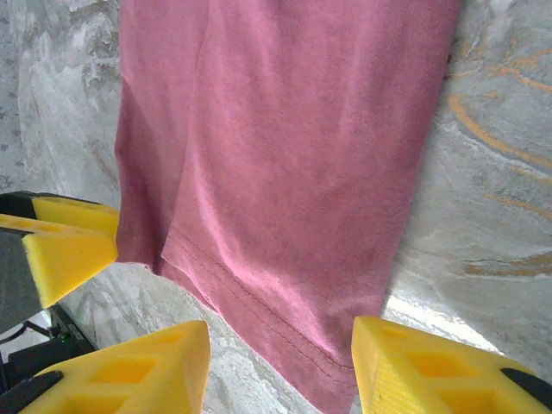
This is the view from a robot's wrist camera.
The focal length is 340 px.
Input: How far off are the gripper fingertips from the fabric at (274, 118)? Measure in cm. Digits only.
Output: 8.2
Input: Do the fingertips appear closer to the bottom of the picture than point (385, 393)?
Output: no
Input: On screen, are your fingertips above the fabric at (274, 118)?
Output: no
